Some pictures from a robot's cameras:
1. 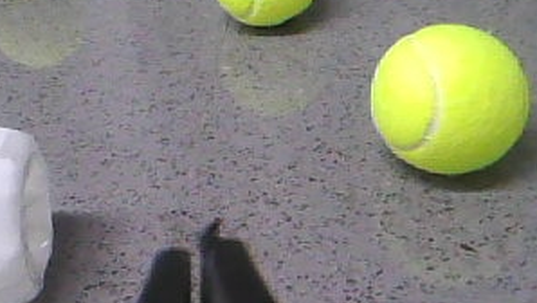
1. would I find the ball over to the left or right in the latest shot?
Right.
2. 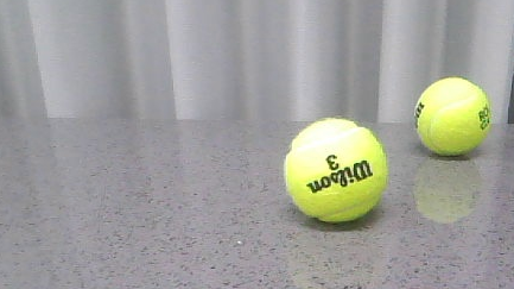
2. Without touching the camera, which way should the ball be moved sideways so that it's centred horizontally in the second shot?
Left.
